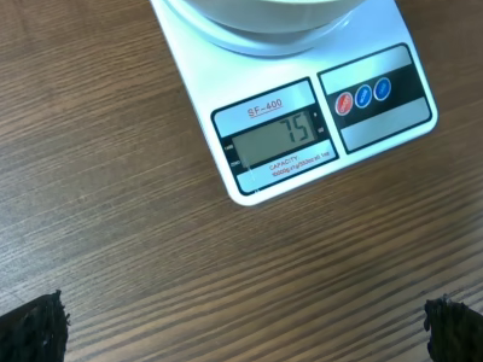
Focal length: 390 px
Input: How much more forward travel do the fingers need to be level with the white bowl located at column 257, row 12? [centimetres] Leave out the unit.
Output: 12.1
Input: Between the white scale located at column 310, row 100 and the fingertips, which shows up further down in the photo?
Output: the fingertips
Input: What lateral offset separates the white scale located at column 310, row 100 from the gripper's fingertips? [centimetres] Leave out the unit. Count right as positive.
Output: +3.4
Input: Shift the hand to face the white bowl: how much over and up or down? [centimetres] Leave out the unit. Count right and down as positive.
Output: [+0.1, -6.3]
